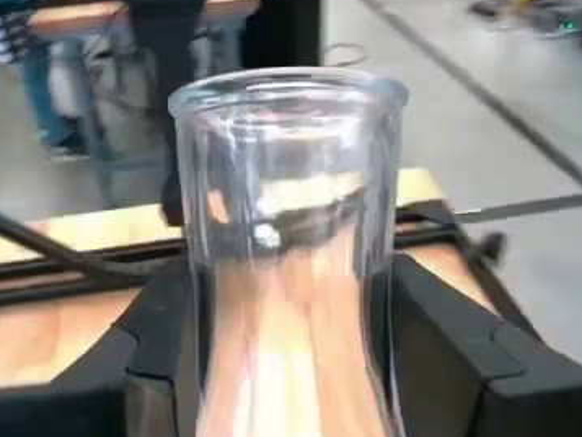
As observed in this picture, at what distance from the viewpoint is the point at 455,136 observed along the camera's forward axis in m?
2.610

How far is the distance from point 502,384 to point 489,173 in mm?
2458

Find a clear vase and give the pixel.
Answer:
(282, 238)

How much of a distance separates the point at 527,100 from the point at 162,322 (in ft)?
10.178

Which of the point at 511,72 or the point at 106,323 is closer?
the point at 106,323

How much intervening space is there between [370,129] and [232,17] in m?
1.798

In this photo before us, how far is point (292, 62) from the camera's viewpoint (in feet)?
9.327

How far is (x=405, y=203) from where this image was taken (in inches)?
34.18

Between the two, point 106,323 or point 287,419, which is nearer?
point 287,419

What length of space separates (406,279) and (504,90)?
3133 millimetres

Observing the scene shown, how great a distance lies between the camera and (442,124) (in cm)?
269.1

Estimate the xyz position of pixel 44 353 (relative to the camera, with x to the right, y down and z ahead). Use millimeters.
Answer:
(-320, 175, 663)

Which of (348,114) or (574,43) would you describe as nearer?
(348,114)

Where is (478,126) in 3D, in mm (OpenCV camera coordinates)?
(897, -450, 2671)

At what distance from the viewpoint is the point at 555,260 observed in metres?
1.965

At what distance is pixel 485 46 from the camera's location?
11.071ft

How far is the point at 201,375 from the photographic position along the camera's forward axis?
9.7cm

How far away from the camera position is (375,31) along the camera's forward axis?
360.4 cm
